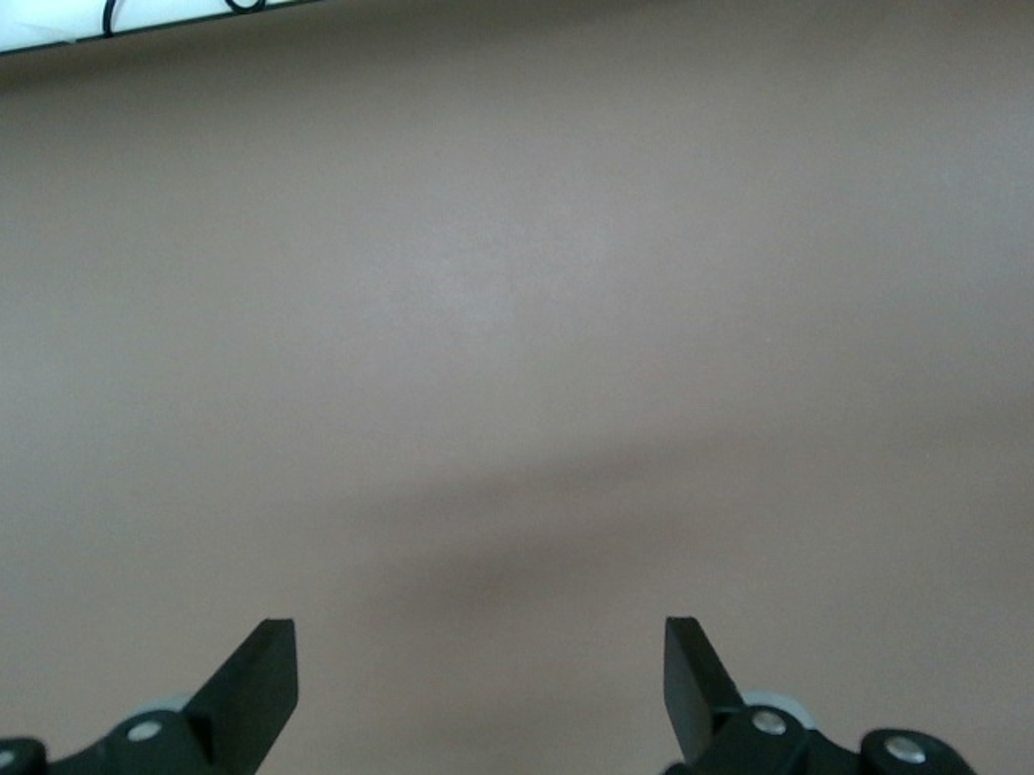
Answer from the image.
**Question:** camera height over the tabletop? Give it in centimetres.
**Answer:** 55 cm

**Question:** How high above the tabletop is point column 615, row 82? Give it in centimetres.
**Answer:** 0 cm

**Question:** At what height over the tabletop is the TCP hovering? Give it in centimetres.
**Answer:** 39 cm

